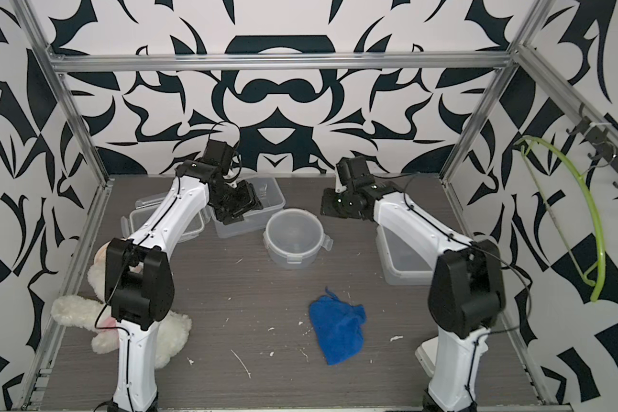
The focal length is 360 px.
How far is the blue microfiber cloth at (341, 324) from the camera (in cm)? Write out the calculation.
Physical size ≈ 16.3 cm
Edges: (331, 292), (351, 356)
Size in pixels = √((351 - 331)² + (356 - 292)²) = 67 px
Depth = focal length · physical size / size in pixels = 360 · 16.3 / 67 = 87.6 cm
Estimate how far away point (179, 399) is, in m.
0.805
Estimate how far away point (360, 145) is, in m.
1.181
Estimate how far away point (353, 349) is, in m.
0.838
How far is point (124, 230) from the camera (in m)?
1.056
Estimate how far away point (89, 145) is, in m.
1.144
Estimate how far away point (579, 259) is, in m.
0.737
